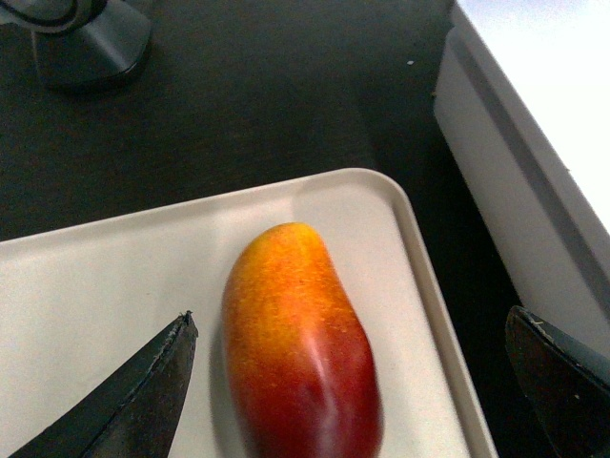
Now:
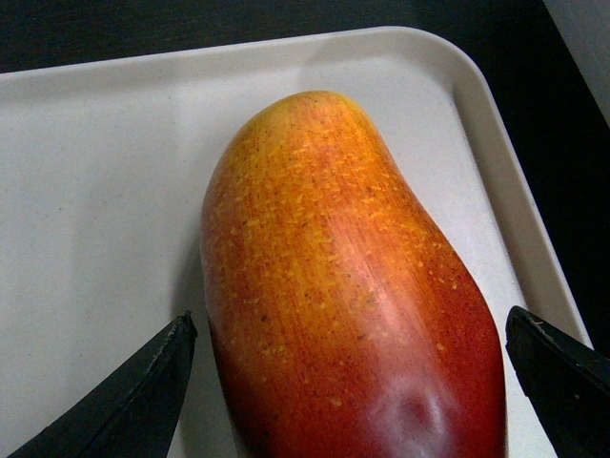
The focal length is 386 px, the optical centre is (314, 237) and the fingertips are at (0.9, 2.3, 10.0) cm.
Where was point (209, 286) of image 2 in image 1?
[223, 333]
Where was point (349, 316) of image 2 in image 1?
[281, 344]
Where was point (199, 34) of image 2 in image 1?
[232, 178]
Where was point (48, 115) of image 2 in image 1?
[143, 237]
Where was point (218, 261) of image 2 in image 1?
[227, 320]
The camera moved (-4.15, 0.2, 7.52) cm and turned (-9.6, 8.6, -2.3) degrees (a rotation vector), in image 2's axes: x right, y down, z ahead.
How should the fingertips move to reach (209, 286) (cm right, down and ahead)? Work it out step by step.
Same point in image 1: (223, 333)
Lens distortion: small
Without the rotation = (223, 333) rotated by (9.6, -8.6, 2.3) degrees = (160, 264)
Parallax in x = 160 - 209 = -49 px
Pixels from centre = 160 - 314 = -154 px
Depth = (focal length * move right - pixels from centre * move ahead) / parallax = (386 * (-4.15) - (-154) * 7.52) / (-49) = (-1601.9 - (-1158.08)) / (-49) = -443.82 / (-49) = 9.1 cm
Right of the camera = (x - centre x) * depth / focal length = (209 - 314) * 9.1 / 386 = -2.5 cm
Down from the camera = (y - centre y) * depth / focal length = (286 - 237) * 9.1 / 386 = 1.2 cm
From the fingertips = (right, down, depth) - fingertips = (-2.5, 1.2, 9.1) - (0.9, 2.3, 10.0) = (-3.4, -1.1, -0.9) cm
Between the fingers? maybe
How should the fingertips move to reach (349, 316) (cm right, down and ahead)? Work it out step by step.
Same point in image 1: (281, 344)
Lens distortion: small
Without the rotation = (281, 344) rotated by (9.6, -8.6, 2.3) degrees = (220, 276)
Parallax in x = 220 - 349 = -129 px
Pixels from centre = 220 - 314 = -94 px
Depth = (focal length * move right - pixels from centre * move ahead) / parallax = (386 * (-4.15) - (-94) * 7.52) / (-129) = (-1601.9 - (-706.88)) / (-129) = -895.02 / (-129) = 6.9 cm
Right of the camera = (x - centre x) * depth / focal length = (349 - 314) * 6.9 / 386 = 0.6 cm
Down from the camera = (y - centre y) * depth / focal length = (316 - 237) * 6.9 / 386 = 1.4 cm
From the fingertips = (right, down, depth) - fingertips = (0.6, 1.4, 6.9) - (0.9, 2.3, 10.0) = (-0.3, -0.9, -3.1) cm
Between the fingers? no
